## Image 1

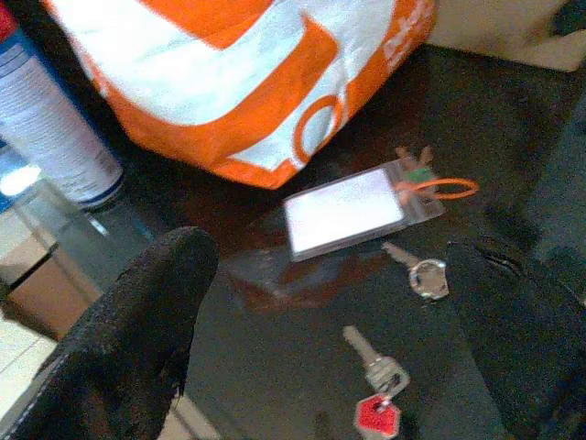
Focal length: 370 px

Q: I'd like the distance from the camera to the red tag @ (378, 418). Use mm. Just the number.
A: 197
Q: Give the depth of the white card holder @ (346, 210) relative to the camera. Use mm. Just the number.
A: 276
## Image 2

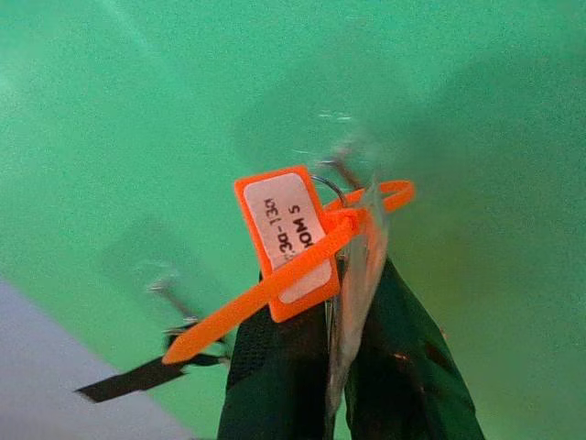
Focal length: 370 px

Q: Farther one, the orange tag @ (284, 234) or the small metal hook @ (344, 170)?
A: small metal hook
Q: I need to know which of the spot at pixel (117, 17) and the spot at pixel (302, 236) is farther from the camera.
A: spot at pixel (117, 17)
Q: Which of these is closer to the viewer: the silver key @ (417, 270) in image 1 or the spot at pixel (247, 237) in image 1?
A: silver key @ (417, 270) in image 1
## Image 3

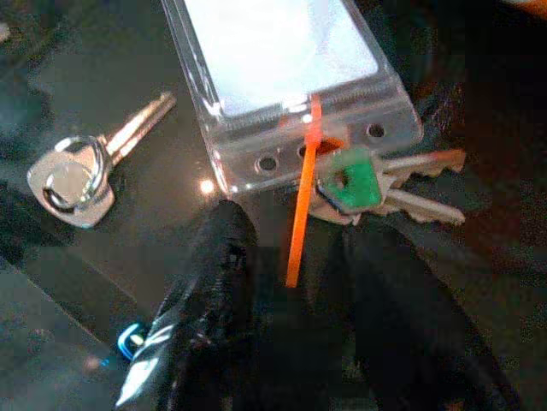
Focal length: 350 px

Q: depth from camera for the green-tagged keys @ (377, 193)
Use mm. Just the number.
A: 100
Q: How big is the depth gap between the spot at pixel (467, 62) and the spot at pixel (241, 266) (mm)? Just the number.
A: 41
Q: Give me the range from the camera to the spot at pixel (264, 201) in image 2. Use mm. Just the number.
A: 79
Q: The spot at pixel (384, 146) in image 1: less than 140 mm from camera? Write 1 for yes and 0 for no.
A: 0
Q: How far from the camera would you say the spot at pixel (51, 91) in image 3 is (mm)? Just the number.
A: 118
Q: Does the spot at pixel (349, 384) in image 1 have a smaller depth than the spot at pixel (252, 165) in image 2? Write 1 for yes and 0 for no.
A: 0
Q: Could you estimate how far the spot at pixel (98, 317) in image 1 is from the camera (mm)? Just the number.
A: 62
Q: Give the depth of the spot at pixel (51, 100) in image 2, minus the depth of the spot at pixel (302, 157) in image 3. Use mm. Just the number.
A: 28
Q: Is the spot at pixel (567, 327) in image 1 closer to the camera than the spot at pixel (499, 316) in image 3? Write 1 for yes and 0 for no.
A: 1
